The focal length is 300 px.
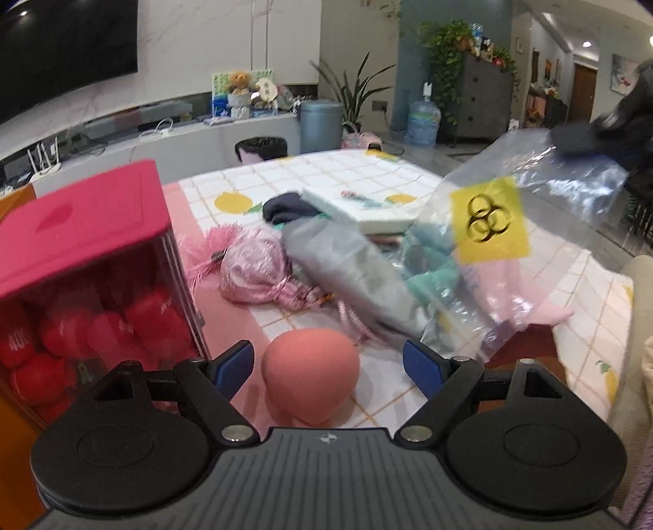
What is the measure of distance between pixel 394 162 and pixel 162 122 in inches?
59.88

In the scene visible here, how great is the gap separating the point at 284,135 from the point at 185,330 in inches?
65.47

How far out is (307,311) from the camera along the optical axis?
207 millimetres

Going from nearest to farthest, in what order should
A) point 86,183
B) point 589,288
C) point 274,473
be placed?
point 274,473 → point 86,183 → point 589,288

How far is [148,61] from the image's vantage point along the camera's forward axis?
3.646ft

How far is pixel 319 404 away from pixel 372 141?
60.08 inches

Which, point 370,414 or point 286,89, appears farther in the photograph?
point 286,89

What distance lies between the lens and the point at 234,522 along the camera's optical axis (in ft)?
0.12

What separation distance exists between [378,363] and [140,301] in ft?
0.43

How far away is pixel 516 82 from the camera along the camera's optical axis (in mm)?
2546

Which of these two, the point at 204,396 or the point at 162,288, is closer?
the point at 204,396

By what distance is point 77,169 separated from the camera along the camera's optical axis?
1019 millimetres

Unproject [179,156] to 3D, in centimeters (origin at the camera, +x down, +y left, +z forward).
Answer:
(-57.5, 74.4, 132.2)

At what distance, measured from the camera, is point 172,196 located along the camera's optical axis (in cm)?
34.7

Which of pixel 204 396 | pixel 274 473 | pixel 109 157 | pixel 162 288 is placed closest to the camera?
pixel 274 473

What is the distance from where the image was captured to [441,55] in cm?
193.4

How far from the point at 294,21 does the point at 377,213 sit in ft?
6.29

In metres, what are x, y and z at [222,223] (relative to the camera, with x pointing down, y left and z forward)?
(-0.050, 0.110, 0.301)

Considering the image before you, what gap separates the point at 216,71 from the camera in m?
1.37

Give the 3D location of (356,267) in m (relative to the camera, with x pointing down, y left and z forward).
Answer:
(-0.002, -0.016, 0.173)

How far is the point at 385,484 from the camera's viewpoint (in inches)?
1.83

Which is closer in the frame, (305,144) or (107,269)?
(107,269)

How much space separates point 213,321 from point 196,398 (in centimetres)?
12.9
